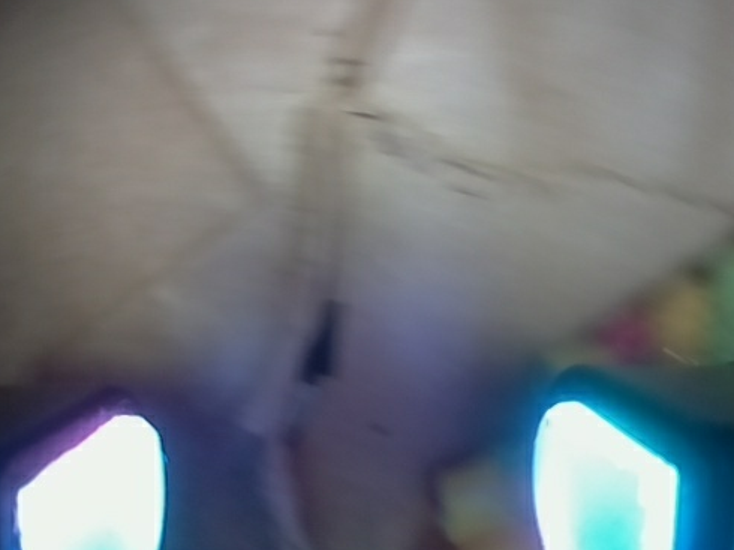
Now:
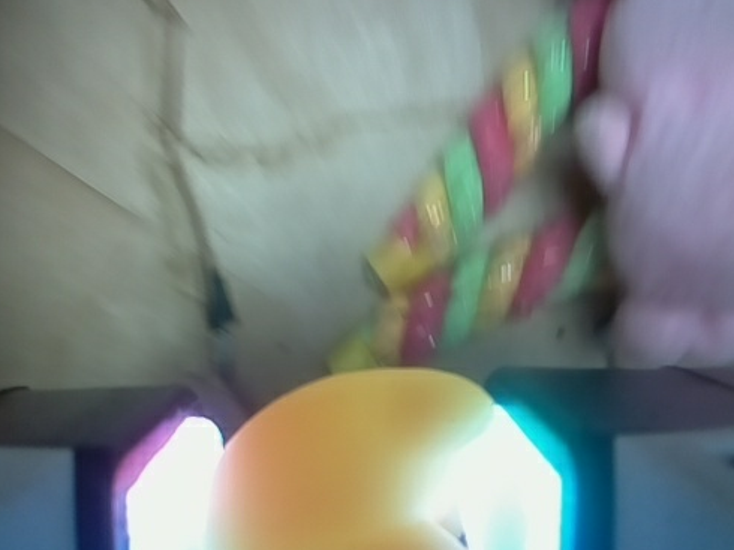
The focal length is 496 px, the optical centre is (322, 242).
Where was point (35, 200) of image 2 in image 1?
[125, 109]
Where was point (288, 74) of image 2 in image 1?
[548, 77]
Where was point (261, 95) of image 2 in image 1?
[500, 90]
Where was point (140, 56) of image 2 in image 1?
out of view
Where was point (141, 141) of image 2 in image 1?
[308, 87]
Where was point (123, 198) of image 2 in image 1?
[251, 156]
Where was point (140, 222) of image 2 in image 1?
[260, 197]
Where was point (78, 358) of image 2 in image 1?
[103, 345]
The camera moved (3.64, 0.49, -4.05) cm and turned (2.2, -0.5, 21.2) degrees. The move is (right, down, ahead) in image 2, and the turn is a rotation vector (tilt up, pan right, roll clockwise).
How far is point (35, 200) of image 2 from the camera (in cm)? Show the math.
In image 1: (125, 109)
Lens distortion: too large to triangulate
Depth by eye ≈ 12.9 cm
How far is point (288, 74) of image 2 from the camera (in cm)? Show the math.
In image 1: (548, 77)
Lens distortion: small
Without the rotation = (548, 77) rotated by (-2.2, 0.5, -21.2) degrees = (479, 27)
Disparity in x = 479 − 288 = 191 px
Pixels from centre = 479 − 322 = 157 px
Depth = (focal length × move right − pixels from centre × move ahead) ÷ disparity = (496 × 3.64 − 157 × (-4.05)) ÷ 191 = (1805.44 − (-635.85)) ÷ 191 = 2441.29 ÷ 191 = 12.8 cm
